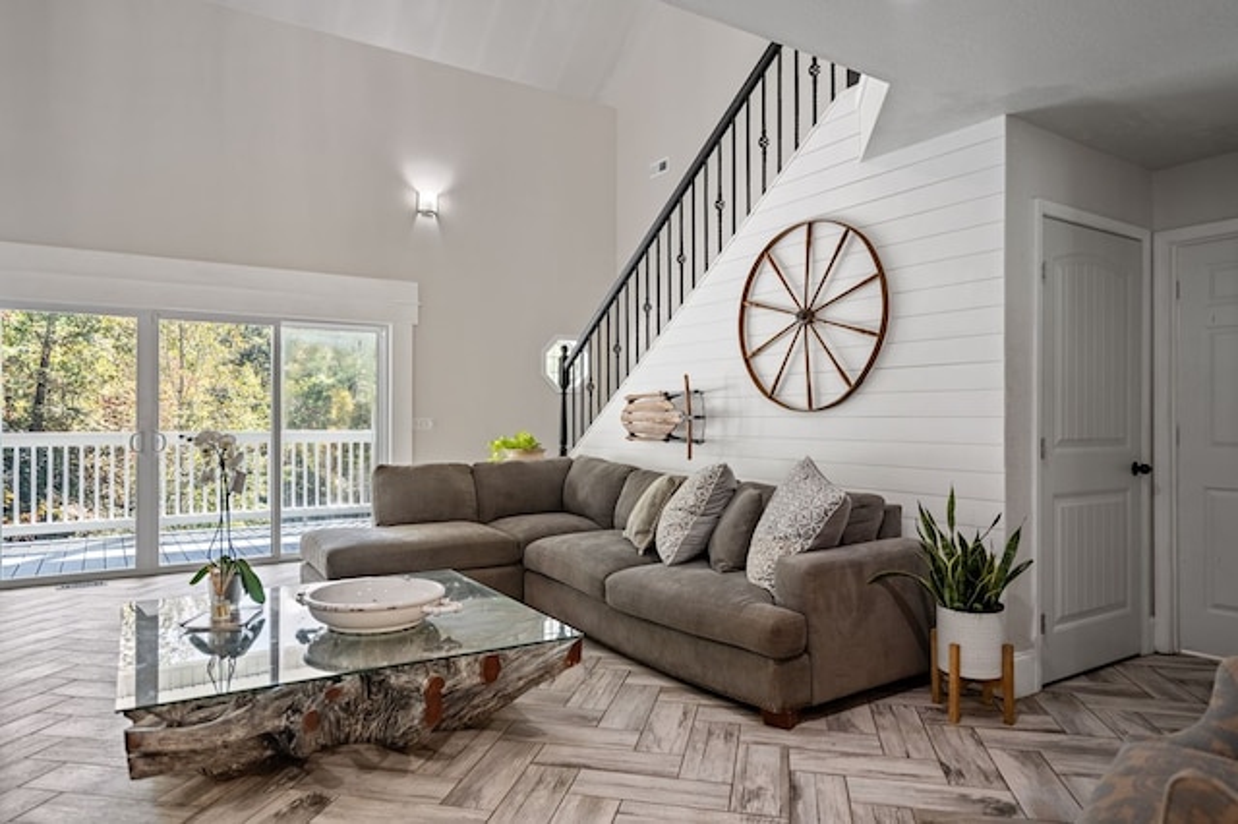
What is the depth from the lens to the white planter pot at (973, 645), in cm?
287.3
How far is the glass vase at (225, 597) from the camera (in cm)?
275.6
